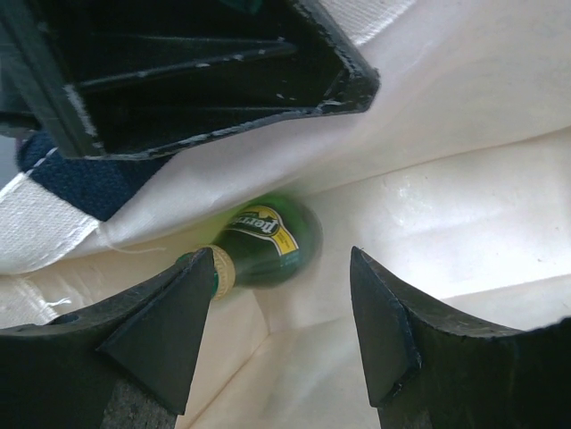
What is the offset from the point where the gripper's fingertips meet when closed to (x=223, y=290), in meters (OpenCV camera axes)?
(-0.027, 0.018, 0.017)

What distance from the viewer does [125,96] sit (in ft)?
0.301

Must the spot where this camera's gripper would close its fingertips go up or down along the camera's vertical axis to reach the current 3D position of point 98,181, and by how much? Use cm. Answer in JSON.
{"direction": "up", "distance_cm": 2.8}

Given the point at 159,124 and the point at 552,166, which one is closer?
the point at 159,124

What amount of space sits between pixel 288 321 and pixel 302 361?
78mm

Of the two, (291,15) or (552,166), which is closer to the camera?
(291,15)

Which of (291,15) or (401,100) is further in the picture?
(401,100)

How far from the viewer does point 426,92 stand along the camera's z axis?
0.169m

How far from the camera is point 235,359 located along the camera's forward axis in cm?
26.4

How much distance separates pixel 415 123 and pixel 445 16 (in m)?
0.124

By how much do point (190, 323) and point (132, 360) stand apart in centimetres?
4.1

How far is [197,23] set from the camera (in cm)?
7.9

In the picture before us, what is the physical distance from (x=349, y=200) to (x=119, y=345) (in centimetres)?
27.3

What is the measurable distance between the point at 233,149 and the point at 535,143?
27.4cm

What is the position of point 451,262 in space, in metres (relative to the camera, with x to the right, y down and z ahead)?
(0.140, 0.044, 0.309)

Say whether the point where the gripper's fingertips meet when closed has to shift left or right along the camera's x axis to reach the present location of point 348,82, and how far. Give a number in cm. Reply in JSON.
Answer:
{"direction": "right", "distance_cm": 2.1}

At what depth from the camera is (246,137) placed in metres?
0.123

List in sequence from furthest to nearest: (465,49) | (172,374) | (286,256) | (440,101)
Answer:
(286,256), (440,101), (465,49), (172,374)

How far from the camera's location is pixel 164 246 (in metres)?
0.202

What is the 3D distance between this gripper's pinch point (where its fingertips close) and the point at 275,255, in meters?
0.070

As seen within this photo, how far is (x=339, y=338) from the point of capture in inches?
11.47

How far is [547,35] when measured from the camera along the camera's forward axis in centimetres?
12.5

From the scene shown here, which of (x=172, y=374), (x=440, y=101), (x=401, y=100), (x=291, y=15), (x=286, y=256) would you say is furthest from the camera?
(x=286, y=256)

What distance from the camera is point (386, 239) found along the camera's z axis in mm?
321

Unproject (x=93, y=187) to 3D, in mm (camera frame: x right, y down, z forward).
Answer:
(-65, -8, 113)

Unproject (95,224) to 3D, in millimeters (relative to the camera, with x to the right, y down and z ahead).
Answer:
(-70, 4, 124)

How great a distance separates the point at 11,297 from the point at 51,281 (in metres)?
0.016
